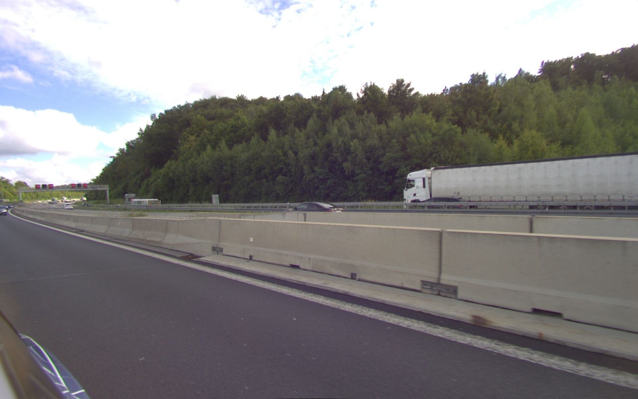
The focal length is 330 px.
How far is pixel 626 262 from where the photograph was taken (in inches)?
136

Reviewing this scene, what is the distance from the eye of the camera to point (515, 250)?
4129 millimetres

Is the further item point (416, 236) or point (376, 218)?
point (376, 218)

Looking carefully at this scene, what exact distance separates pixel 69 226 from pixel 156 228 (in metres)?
14.8

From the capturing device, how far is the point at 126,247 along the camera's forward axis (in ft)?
37.9

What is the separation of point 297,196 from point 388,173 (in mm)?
16826

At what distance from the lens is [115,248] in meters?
11.2

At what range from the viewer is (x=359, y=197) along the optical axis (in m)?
47.2

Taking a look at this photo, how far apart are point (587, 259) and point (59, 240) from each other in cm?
1789

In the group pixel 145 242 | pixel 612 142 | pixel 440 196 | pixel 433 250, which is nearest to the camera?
pixel 433 250

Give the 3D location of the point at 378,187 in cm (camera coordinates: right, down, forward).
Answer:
(870, -143, 4487)

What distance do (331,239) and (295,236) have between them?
981mm

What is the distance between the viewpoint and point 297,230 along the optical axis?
682 cm

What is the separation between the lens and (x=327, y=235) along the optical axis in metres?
6.23

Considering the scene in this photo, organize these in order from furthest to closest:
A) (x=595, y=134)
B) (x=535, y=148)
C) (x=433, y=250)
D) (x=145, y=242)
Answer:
(x=595, y=134)
(x=535, y=148)
(x=145, y=242)
(x=433, y=250)

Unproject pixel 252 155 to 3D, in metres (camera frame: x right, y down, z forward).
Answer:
(-12.34, -8.27, 66.34)

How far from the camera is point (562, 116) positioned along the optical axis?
57400mm

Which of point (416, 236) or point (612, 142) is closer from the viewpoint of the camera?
point (416, 236)

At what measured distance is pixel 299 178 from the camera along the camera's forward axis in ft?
182

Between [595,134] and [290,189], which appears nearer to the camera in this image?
[595,134]

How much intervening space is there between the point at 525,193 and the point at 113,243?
25834 millimetres

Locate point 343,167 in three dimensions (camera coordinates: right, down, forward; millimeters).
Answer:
(4421, -4483, 49794)

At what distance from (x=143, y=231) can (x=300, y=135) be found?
1935 inches
